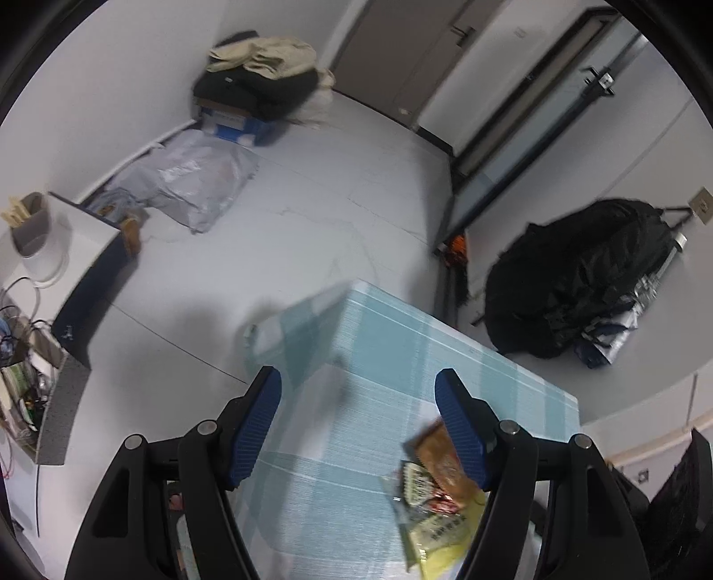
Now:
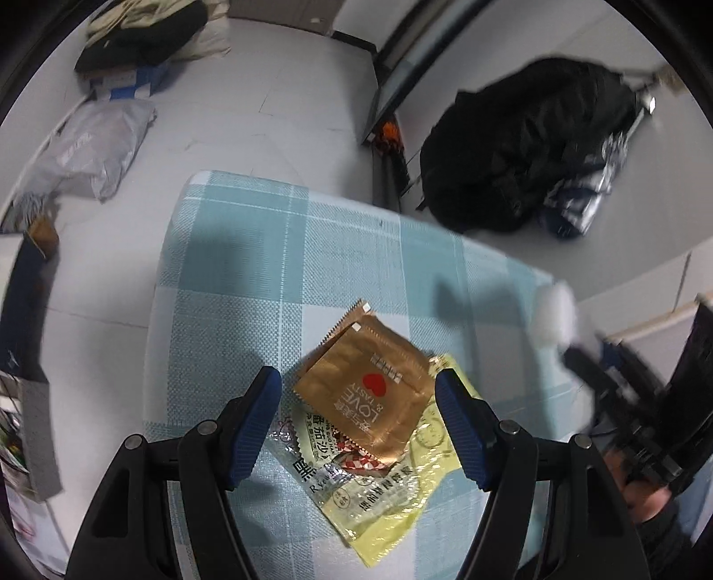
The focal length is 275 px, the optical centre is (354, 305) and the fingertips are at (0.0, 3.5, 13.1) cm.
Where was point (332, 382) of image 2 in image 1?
[436, 451]
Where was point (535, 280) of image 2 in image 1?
[564, 402]
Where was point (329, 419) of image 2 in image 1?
[433, 475]
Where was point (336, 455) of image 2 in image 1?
[428, 499]
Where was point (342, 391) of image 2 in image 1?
[441, 458]
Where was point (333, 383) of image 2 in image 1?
[437, 452]
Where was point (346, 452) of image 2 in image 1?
[436, 498]
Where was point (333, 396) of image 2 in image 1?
[437, 461]
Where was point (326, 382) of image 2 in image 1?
[433, 451]
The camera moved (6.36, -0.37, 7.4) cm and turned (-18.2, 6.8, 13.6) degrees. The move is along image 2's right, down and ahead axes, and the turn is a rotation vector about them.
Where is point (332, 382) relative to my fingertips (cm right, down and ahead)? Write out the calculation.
Match in image 1: (436, 451)
Lens distortion: too large to triangulate
Depth by eye ≈ 12.5 cm
Right of the camera = (x - centre x) * depth / focal length = (332 - 354) * 12.5 / 275 = -1.0 cm
Down from the camera = (y - centre y) * depth / focal length = (382 - 305) * 12.5 / 275 = 3.5 cm
From the fingertips = (right, down, depth) - fingertips = (-1.0, 3.5, 12.5) - (0.0, 3.5, 13.1) = (-1.0, 0.0, -0.6) cm
Between the fingers? yes
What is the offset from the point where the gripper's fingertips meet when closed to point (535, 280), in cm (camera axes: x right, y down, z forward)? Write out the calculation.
Match in image 1: (564, 402)
Lens distortion: too large to triangulate
Depth by eye ≈ 27.7 cm
Right of the camera ≈ 21.7 cm
Down from the camera ≈ -2.9 cm
From the fingertips = (right, down, depth) - fingertips = (21.7, -2.9, 27.7) - (0.0, 3.5, 13.1) = (21.7, -6.4, 14.6) cm
Between the fingers? no
